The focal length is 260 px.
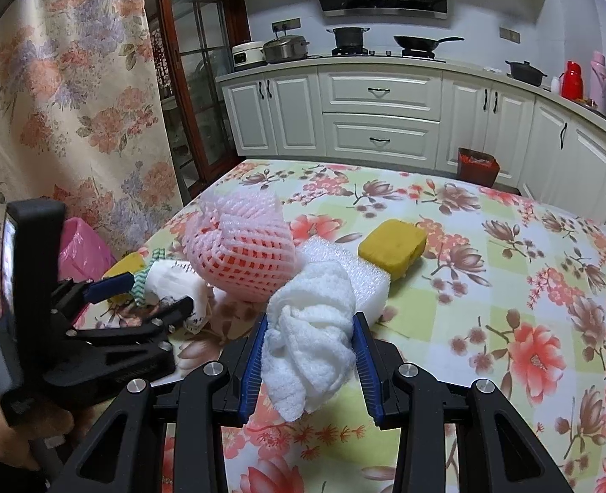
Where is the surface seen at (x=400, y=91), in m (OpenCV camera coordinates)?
(0.548, -0.895, 1.232)

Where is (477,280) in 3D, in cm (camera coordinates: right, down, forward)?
(18.1, 3.4, 22.6)

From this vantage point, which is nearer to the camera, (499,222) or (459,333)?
(459,333)

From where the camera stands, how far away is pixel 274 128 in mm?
1730

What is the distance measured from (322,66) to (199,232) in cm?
155.6

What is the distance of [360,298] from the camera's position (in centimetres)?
17.7

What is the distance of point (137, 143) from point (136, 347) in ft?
2.022

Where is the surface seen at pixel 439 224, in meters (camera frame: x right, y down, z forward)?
(0.172, -0.029, 0.299)

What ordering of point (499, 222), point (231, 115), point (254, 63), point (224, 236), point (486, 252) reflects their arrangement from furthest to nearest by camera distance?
point (231, 115), point (254, 63), point (499, 222), point (486, 252), point (224, 236)

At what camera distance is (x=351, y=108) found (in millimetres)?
1426

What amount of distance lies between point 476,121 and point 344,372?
1614 mm

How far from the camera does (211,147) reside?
78.88 inches

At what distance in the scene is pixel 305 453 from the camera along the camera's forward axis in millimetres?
139

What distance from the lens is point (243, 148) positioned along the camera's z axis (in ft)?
6.419

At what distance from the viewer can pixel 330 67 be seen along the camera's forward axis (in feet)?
4.250

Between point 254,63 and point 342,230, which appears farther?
point 254,63

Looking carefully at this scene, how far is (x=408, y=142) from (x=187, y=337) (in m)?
1.587

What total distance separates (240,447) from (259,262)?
14.4 centimetres

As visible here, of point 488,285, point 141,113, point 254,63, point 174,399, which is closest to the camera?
point 174,399

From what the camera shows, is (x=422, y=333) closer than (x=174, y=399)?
No

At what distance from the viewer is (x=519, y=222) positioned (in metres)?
0.283

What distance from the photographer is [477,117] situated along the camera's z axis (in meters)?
1.108

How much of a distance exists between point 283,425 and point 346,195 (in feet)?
1.010
